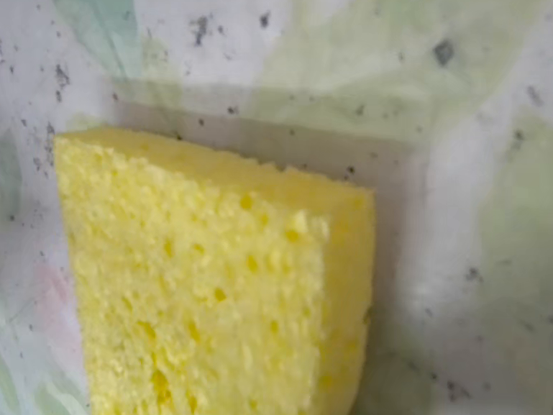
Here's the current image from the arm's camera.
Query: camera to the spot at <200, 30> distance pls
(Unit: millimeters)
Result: Approximately 101 mm.
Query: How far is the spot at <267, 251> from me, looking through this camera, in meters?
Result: Roughly 0.078 m from the viewpoint.
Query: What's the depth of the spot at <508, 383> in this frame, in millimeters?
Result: Approximately 81 mm.
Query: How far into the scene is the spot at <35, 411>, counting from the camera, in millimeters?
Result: That's 202 mm.
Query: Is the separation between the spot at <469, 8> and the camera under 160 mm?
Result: yes
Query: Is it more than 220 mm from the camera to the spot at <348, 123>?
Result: no
